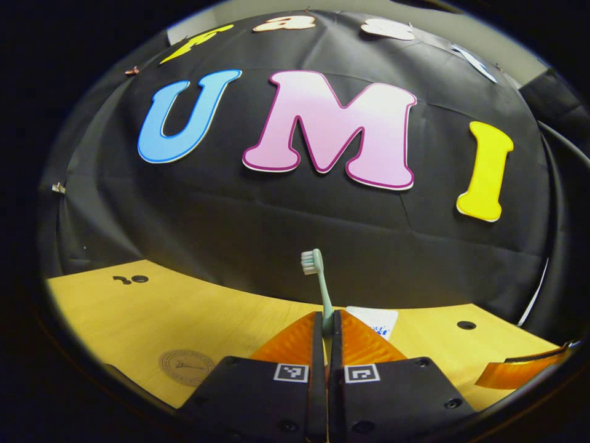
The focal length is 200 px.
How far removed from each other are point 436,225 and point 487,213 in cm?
18.0

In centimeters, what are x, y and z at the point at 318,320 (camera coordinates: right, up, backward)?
(1.3, -7.6, -11.7)

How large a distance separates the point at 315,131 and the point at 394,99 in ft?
0.711

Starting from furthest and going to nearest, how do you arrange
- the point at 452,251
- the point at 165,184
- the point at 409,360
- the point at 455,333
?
the point at 165,184 > the point at 452,251 > the point at 455,333 > the point at 409,360

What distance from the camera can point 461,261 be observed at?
368mm

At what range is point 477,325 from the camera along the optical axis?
26.7 cm

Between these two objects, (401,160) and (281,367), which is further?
(401,160)

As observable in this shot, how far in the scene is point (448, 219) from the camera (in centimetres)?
35.9

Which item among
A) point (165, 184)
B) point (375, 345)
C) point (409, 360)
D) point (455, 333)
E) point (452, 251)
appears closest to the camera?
point (409, 360)

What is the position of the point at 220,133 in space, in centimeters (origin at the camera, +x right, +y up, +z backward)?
(-17.8, 22.5, -38.8)

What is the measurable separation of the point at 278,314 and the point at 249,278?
0.441 feet

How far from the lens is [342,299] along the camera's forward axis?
1.399 feet

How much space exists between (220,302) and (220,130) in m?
0.443

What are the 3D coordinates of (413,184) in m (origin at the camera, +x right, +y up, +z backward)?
(0.249, 0.094, -0.359)

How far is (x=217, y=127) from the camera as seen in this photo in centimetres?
38.6

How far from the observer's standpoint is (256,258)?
0.448m

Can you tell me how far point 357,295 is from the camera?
1.371 feet

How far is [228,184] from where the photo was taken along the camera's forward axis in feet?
1.351

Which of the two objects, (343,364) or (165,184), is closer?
(343,364)

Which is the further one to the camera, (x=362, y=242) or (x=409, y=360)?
(x=362, y=242)

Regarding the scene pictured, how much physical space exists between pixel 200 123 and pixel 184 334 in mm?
500

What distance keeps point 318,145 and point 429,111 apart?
0.308m

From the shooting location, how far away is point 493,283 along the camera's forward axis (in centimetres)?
35.1
